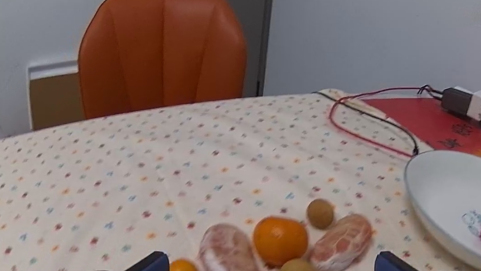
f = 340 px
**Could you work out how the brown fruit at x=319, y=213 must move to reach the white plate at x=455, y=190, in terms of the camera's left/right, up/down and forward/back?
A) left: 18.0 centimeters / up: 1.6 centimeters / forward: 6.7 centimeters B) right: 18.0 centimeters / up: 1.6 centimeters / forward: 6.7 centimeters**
B

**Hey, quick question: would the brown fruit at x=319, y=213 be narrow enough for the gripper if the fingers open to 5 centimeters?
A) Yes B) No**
A

